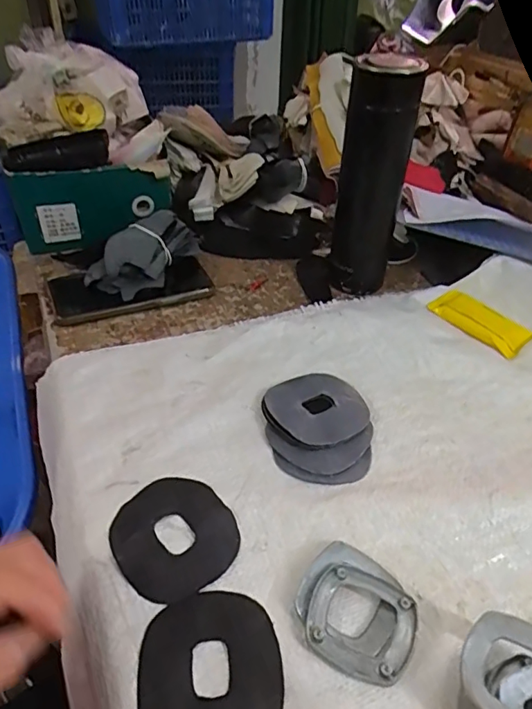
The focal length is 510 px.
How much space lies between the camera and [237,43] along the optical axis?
8.091 ft

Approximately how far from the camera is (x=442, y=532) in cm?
35.1

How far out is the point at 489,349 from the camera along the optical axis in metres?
0.501

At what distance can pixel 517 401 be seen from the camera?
1.495ft

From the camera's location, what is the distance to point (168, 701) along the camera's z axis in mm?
269

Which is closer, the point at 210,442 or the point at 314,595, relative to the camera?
the point at 314,595

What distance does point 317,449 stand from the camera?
0.397 m

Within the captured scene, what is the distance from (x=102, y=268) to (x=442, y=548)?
1.373 ft

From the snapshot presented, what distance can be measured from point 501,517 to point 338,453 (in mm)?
122

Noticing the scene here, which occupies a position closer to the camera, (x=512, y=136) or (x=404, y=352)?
(x=404, y=352)

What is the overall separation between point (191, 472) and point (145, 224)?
1.043 ft

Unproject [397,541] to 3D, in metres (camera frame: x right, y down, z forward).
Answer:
(0.089, 0.127, 0.346)

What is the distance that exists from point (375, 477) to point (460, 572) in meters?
0.084

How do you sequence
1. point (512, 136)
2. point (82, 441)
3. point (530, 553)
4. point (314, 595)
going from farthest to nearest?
1. point (512, 136)
2. point (82, 441)
3. point (530, 553)
4. point (314, 595)

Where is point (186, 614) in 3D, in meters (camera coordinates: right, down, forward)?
(-0.047, 0.154, 0.303)

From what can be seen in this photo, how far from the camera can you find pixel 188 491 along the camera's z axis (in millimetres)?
365

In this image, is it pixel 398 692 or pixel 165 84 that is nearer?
pixel 398 692

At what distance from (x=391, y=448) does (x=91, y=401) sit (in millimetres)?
249

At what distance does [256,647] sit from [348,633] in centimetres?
5.5

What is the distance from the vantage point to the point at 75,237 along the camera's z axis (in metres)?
0.609

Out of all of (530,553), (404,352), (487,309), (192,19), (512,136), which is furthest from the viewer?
(192,19)

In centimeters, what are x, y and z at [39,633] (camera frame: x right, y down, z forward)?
(-10.7, 13.2, 24.1)

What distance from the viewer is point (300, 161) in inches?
26.42
